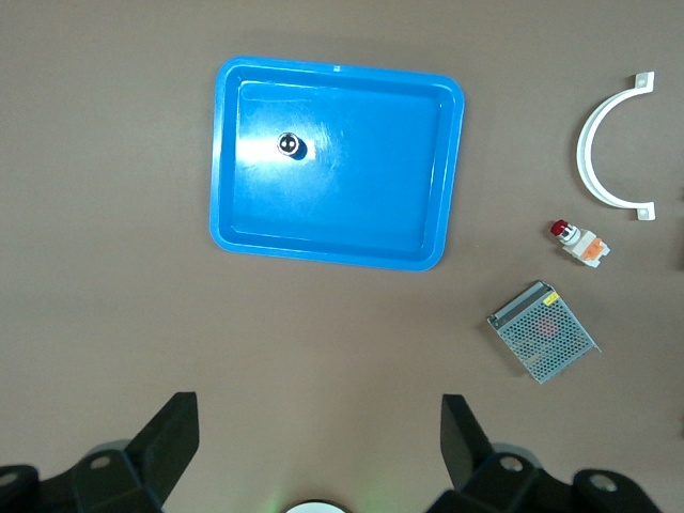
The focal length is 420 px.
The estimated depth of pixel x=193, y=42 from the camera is 57 cm.
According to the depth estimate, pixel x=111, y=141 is 60 cm from the camera.
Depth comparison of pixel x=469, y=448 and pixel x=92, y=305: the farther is pixel x=92, y=305.
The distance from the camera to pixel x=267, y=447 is 68 cm.
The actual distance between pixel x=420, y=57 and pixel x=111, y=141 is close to 46 cm.
